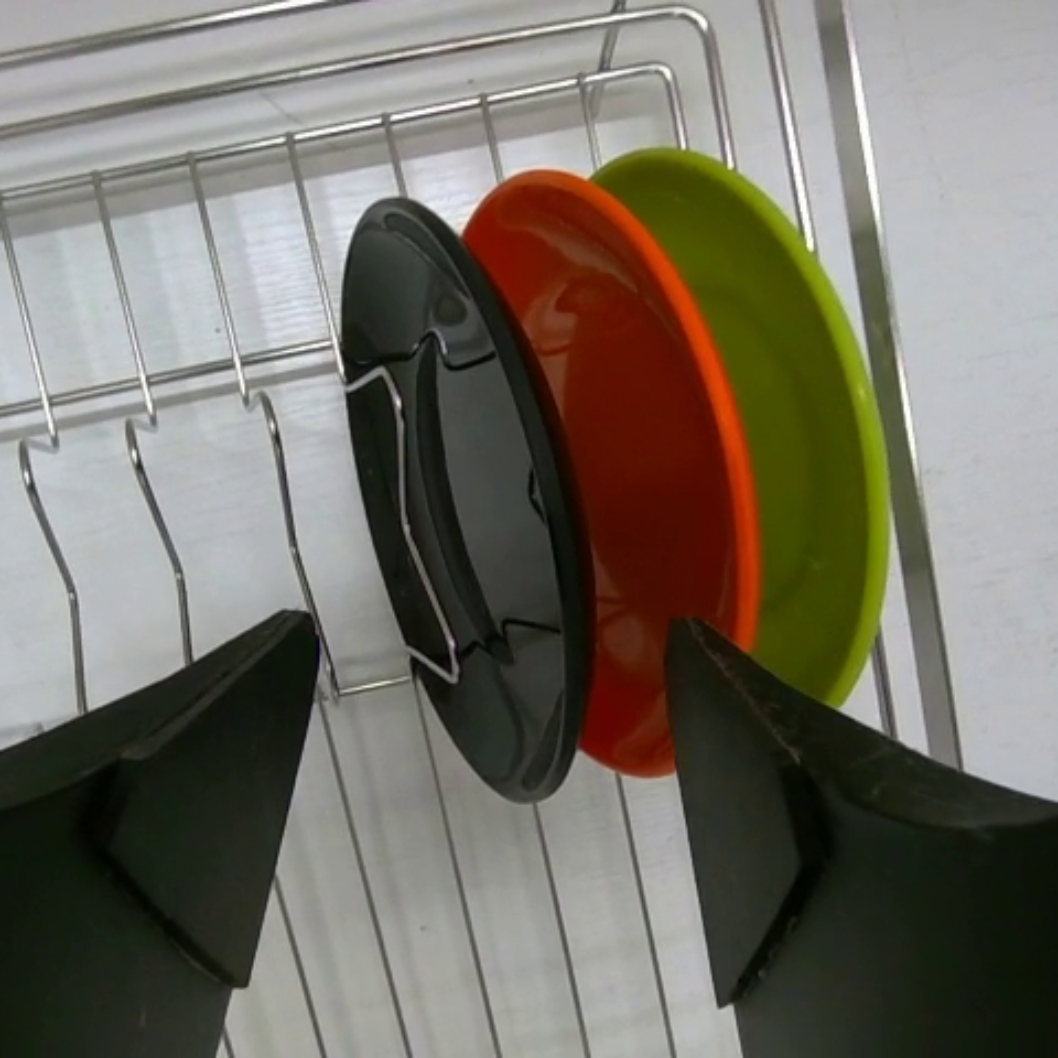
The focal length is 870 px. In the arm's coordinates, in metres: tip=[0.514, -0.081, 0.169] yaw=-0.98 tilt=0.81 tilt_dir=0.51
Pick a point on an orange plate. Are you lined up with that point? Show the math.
Orange plate: pixel (644, 463)
Where the gripper would land, going straight down: (477, 592)
Gap right in the image ~ 0.035 m
Gap up in the image ~ 0.029 m
Image right, in the arm's axes = (cos(yaw), sin(yaw)) = (cos(-0.98), sin(-0.98)) = (0.557, -0.830)
Image up, in the arm's axes = (-sin(yaw), cos(yaw)) = (0.830, 0.557)
Move = gap right * image right + gap up * image up = 0.035 * (0.557, -0.830) + 0.029 * (0.830, 0.557) = (0.044, -0.013) m
New position = tip + move = (0.514, -0.081) + (0.044, -0.013) = (0.558, -0.094) m
Length of the move = sqrt(0.044**2 + (-0.013)**2) = 0.046 m
Lined up (within 0.02 m)? 0.046 >= 0.02, so no
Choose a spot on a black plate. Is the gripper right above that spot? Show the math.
Black plate: pixel (468, 552)
Where the gripper would land, going straight down: (477, 592)
Gap right in the image ~ -0.002 m
Gap up in the image ~ 0.008 m
Image right, in the arm's axes = (cos(yaw), sin(yaw)) = (cos(-0.98), sin(-0.98)) = (0.557, -0.830)
Image up, in the arm's axes = (-sin(yaw), cos(yaw)) = (0.830, 0.557)
Move = gap right * image right + gap up * image up = -0.002 * (0.557, -0.830) + 0.008 * (0.830, 0.557) = (0.006, 0.006) m
New position = tip + move = (0.514, -0.081) + (0.006, 0.006) = (0.520, -0.075) m
Length of the move = sqrt(0.006**2 + 0.006**2) = 0.008 m
Lined up (within 0.02 m)? 0.008 < 0.02, so yes
